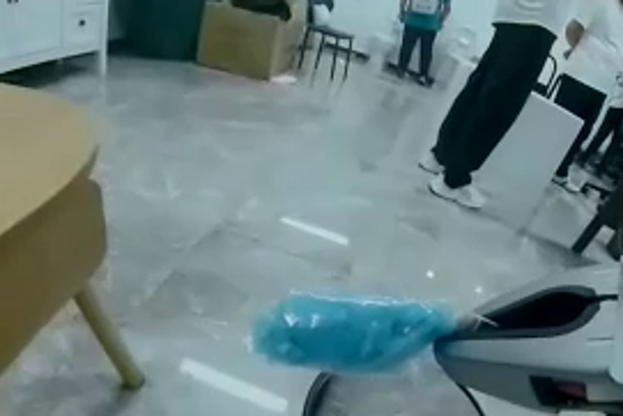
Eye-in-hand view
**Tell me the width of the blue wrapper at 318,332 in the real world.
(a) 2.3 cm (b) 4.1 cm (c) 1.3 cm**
b

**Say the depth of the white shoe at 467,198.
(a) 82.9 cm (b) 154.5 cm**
b

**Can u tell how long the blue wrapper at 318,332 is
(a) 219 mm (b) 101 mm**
b

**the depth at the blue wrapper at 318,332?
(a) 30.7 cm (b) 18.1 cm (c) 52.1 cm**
b

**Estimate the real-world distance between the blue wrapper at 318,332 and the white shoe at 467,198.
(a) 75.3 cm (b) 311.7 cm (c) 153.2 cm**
c

